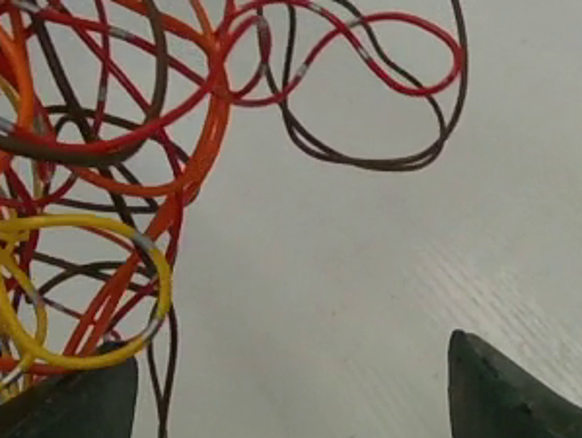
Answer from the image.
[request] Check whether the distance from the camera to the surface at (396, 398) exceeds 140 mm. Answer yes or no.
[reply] Yes
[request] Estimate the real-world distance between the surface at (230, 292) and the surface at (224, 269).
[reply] Straight-line distance, the surface at (230, 292) to the surface at (224, 269): 14 mm.
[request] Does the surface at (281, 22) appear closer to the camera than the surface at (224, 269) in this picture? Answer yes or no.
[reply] No
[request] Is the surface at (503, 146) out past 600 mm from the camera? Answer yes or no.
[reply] No
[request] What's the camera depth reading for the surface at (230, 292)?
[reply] In camera coordinates, the surface at (230, 292) has a depth of 387 mm.
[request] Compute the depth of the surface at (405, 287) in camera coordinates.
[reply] From the lens, the surface at (405, 287) is about 348 mm away.
